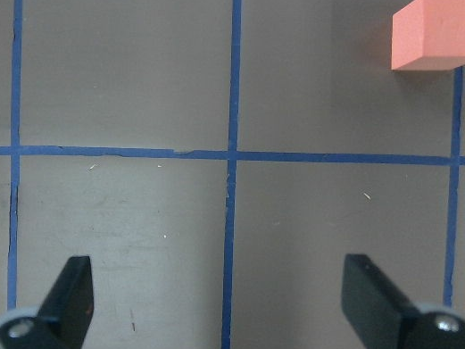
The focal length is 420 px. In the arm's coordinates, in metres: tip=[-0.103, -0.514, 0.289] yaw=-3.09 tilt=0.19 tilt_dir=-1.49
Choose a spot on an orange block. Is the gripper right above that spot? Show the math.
Orange block: pixel (427, 30)
Spot straight below the gripper: (205, 196)
Error right in the image ≈ 0.208 m
Error up in the image ≈ 0.157 m
Image right, in the arm's axes = (cos(yaw), sin(yaw)) = (cos(-3.09), sin(-3.09)) = (-0.999, -0.052)
Image up, in the arm's axes = (-sin(yaw), cos(yaw)) = (0.052, -0.999)
Move = error right × image right + error up × image up = 0.208 × (-0.999, -0.052) + 0.157 × (0.052, -0.999) = (-0.200, -0.168) m
New position = tip + move = (-0.103, -0.514) + (-0.200, -0.168) = (-0.303, -0.682) m
Distance to move = √((-0.200)² + (-0.168)²) = 0.261 m
Lined up (within 0.02 m)? 0.261 ≥ 0.02, so no
